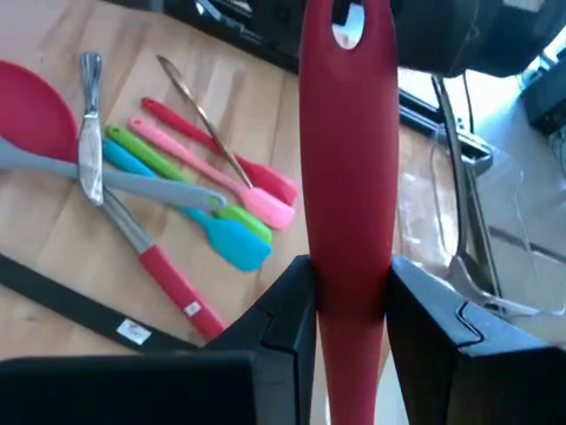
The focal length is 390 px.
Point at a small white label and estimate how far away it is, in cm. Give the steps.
Position in the image: (132, 333)
Edges: (120, 324), (147, 339)
Apparent size = √((147 - 120)² + (339 - 324)²) = 31 px
Real size ≈ 2.5 cm
Depth = focal length · real size / apparent size = 390 · 2.5 / 31 = 31.5 cm
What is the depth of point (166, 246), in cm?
36.6
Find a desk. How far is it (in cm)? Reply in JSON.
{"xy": [14, 224], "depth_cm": 31.1}
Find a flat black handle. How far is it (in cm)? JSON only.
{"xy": [50, 294], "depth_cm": 29.7}
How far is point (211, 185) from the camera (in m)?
0.42
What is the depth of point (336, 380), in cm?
10.4
